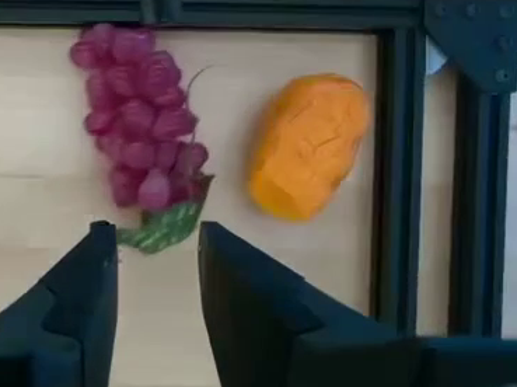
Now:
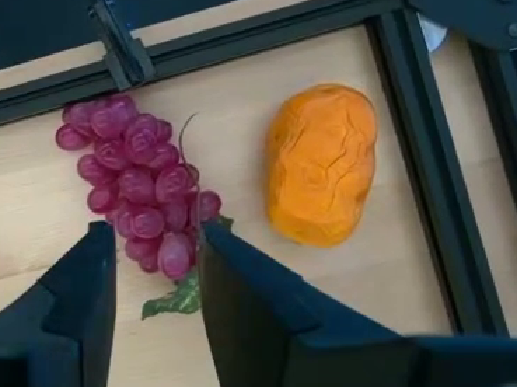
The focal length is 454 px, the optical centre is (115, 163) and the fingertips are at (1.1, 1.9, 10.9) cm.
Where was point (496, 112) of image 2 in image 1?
[461, 146]
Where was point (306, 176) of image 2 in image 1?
[296, 149]
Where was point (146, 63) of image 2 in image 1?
[176, 7]
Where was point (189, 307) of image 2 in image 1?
[151, 247]
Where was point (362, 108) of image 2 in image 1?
[361, 104]
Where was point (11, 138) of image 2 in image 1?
[22, 40]
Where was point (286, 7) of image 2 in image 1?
out of view
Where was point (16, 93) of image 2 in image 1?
out of view
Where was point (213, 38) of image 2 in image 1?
[243, 3]
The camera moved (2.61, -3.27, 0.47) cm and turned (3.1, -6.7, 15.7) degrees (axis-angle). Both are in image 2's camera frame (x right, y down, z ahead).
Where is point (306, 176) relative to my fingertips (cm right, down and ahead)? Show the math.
In image 1: (296, 149)
Lens distortion: small
With the camera's turn undone = (296, 149) rotated by (-3.1, 6.7, -15.7) degrees = (352, 115)
Parallax in y = 115 - 176 = -61 px
Pixels from centre = 115 - 163 = -48 px
Depth = (focal length * move down - pixels from centre * move ahead) / parallax = (454 * (-3.27) - (-48) * 0.47) / (-61) = (-1484.58 - (-22.56)) / (-61) = -1462.02 / (-61) = 24.0 cm
Right of the camera = (x - centre x) * depth / focal length = (306 - 115) * 24.0 / 454 = 10.1 cm
Down from the camera = (y - centre y) * depth / focal length = (176 - 163) * 24.0 / 454 = 0.7 cm
From the fingertips = (right, down, depth) - fingertips = (10.1, 0.7, 24.0) - (1.1, 1.9, 10.9) = (9.0, -1.2, 13.1) cm
Between the fingers? no
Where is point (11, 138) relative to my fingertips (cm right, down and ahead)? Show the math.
In image 1: (22, 40)
Lens distortion: small
With the camera's turn undone = (22, 40) rotated by (-3.1, 6.7, -15.7) degrees = (51, 90)
Parallax in y = 90 - 138 = -48 px
Pixels from centre = 90 - 163 = -73 px
Depth = (focal length * move down - pixels from centre * move ahead) / parallax = (454 * (-3.27) - (-73) * 0.47) / (-48) = (-1484.58 - (-34.31)) / (-48) = -1450.27 / (-48) = 30.2 cm
Right of the camera = (x - centre x) * depth / focal length = (11 - 115) * 30.2 / 454 = -6.9 cm
Down from the camera = (y - centre y) * depth / focal length = (138 - 163) * 30.2 / 454 = -1.7 cm
From the fingertips = (right, down, depth) - fingertips = (-6.9, -1.7, 30.2) - (1.1, 1.9, 10.9) = (-8.0, -3.6, 19.3) cm
Between the fingers? no
